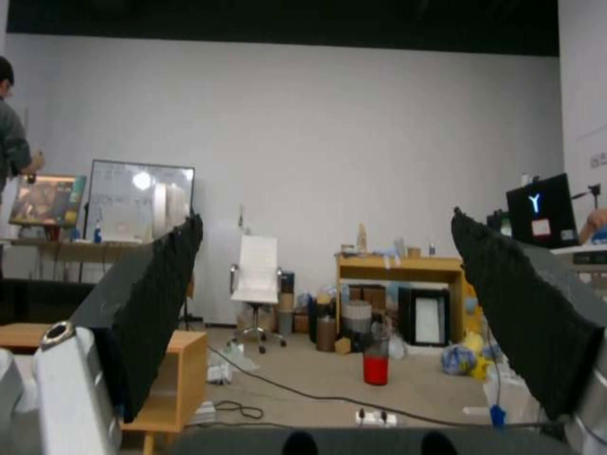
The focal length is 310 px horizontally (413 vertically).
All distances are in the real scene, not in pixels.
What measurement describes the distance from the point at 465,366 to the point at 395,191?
2.203m

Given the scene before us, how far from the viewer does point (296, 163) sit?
4.455 meters

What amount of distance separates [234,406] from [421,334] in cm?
221.2

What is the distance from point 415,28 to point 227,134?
3.111 metres

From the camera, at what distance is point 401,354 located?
3086mm

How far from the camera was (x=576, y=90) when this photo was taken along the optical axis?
3364 mm

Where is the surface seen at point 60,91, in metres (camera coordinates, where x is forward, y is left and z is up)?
(4.503, 3.606, 1.502)

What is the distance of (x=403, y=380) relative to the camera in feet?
7.976

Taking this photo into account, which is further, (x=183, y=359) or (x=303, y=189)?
(x=303, y=189)

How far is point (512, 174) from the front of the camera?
4463 mm

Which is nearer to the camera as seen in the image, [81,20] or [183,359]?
[183,359]

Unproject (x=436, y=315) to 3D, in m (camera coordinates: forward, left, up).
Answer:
(3.338, -1.427, -0.716)

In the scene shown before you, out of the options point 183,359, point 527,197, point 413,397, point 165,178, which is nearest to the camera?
point 183,359

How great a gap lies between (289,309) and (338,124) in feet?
7.039

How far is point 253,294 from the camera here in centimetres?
318.8

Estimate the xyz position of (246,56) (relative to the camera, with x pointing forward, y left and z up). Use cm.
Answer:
(463.4, 88.6, 193.2)

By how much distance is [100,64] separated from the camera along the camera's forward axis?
4.563m

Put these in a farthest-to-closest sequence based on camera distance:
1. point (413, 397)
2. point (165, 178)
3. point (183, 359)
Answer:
point (165, 178)
point (413, 397)
point (183, 359)

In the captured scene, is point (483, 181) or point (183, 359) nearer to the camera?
point (183, 359)

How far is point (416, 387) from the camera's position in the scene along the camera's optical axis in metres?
2.323

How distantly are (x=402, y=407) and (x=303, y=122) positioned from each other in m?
3.336

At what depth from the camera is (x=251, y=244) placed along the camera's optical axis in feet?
11.771

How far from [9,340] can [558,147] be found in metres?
6.042
